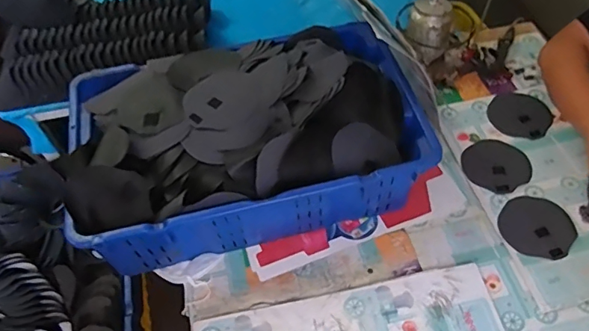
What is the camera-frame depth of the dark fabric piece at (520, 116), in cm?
112.4
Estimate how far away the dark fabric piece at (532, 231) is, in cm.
95.5
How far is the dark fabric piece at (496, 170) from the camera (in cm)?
104.5
